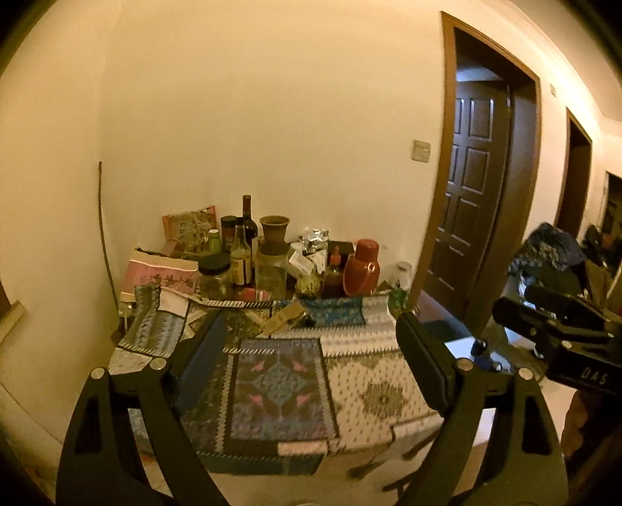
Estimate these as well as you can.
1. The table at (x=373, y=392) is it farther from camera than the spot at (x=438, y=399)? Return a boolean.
True
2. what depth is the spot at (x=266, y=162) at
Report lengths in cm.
79.4 centimetres
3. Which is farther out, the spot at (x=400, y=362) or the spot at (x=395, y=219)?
The spot at (x=395, y=219)
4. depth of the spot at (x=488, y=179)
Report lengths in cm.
127.5 centimetres
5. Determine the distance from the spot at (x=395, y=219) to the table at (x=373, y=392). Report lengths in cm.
71.9 centimetres
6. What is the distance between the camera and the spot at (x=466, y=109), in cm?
127.8 centimetres
